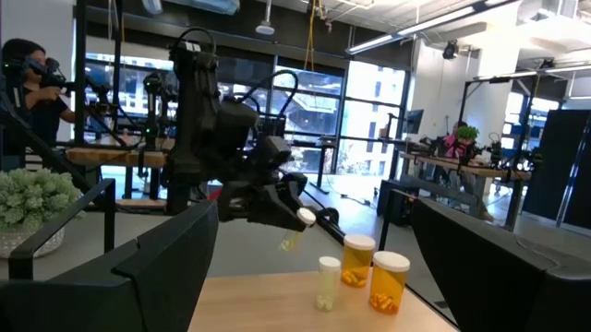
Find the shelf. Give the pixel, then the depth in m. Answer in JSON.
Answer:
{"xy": [305, 300], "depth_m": 0.394}

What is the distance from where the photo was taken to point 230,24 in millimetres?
3477

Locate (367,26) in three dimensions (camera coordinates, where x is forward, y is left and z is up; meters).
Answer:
(3.805, -0.929, 1.781)

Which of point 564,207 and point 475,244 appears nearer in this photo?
point 475,244

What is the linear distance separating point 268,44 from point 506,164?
2784mm

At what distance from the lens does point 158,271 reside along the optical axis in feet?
0.217

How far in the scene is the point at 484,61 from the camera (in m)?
3.703

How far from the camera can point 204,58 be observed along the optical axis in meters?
0.533

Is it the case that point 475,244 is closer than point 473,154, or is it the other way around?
point 475,244

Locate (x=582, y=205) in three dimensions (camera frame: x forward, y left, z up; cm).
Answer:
(344.0, -333.2, -45.5)

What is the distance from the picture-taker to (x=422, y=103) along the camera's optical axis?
3.791 m

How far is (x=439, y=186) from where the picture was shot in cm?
275.8

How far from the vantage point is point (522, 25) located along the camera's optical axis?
3365mm

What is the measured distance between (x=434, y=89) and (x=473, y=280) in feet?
13.814

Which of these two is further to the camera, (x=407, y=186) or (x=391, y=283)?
(x=407, y=186)

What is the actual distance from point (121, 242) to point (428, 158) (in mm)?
2497

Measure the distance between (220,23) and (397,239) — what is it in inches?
117.75

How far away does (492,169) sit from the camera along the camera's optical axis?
228.7cm
